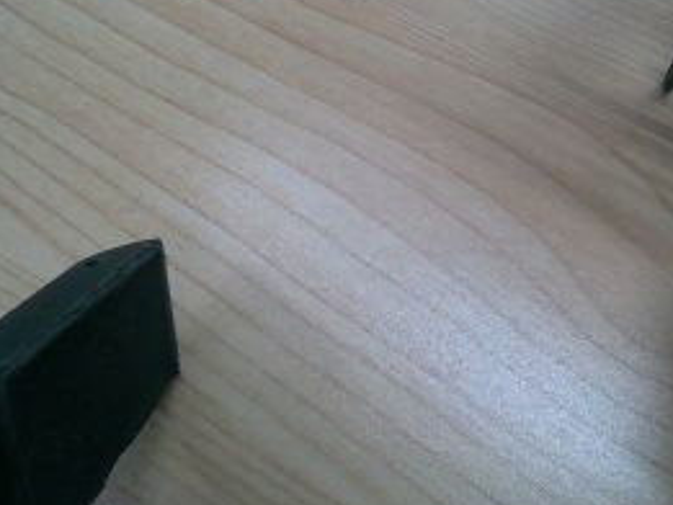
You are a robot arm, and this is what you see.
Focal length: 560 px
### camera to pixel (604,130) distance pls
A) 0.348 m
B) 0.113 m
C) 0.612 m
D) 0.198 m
B)

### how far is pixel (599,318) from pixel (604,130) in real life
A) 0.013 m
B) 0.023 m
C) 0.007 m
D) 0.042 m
D)

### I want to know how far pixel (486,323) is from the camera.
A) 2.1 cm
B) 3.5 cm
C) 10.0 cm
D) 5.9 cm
C)

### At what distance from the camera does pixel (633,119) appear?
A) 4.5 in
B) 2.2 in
A)

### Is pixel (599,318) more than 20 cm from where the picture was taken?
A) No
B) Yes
A)

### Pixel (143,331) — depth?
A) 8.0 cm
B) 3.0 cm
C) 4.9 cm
A)

